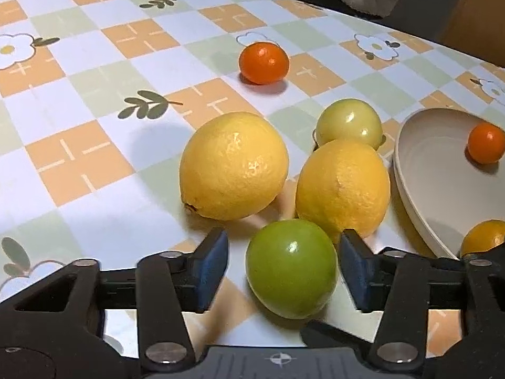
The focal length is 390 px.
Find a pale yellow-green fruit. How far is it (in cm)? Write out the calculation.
Pixel: (348, 123)
Edges: (316, 123), (382, 124)
Apparent size = sqrt((382 - 316)^2 + (124 - 123)^2) = 66 px
Physical size: about 4.6 cm
Distance from the camera = focal length * physical size / apparent size = 390 * 4.6 / 66 = 27.2 cm
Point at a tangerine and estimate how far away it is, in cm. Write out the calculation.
Pixel: (263, 63)
Edges: (238, 63), (289, 63)
Apparent size = 289 - 238 = 51 px
Physical size: about 4.2 cm
Distance from the camera = focal length * physical size / apparent size = 390 * 4.2 / 51 = 32.1 cm
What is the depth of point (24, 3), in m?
0.319
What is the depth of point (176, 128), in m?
0.262
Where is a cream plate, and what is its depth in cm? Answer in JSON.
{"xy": [427, 167], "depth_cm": 30.0}
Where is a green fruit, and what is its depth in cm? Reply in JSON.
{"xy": [291, 275], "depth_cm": 16.9}
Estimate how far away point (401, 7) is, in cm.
113.6
